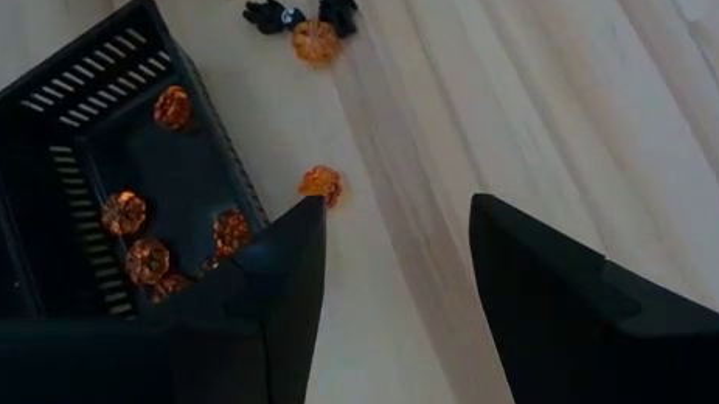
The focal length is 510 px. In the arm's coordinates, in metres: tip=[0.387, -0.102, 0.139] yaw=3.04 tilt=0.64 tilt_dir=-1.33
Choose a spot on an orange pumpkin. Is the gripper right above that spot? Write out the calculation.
Orange pumpkin: pixel (314, 34)
Where the gripper would land: (441, 240)
Offset right in the image ≈ -0.061 m
Offset up in the image ≈ 0.105 m
Image right, in the arm's axes = (cos(yaw), sin(yaw)) = (cos(3.04), sin(3.04)) = (-0.995, 0.101)
Image up, in the arm's axes = (-sin(yaw), cos(yaw)) = (-0.101, -0.995)
Move = offset right · image right + offset up · image up = -0.061 · (-0.995, 0.101) + 0.105 · (-0.101, -0.995) = (0.050, -0.111) m
Target = tip + move = (0.387, -0.102) + (0.050, -0.111) = (0.437, -0.213) m
Distance to move = √(0.050² + (-0.111)²) = 0.122 m
Lined up (within 0.02 m)? 0.122 ≥ 0.02, so no
